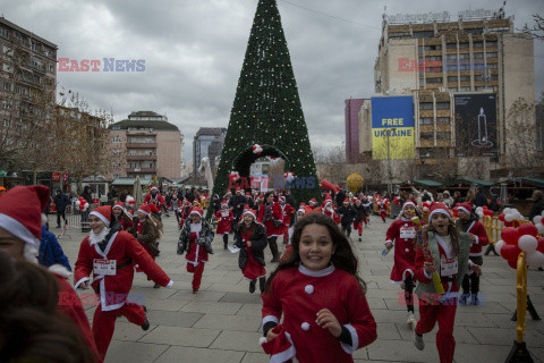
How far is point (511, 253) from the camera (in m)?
3.791
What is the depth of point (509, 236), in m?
3.805
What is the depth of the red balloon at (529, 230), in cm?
370.1
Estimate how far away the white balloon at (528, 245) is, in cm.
359.4
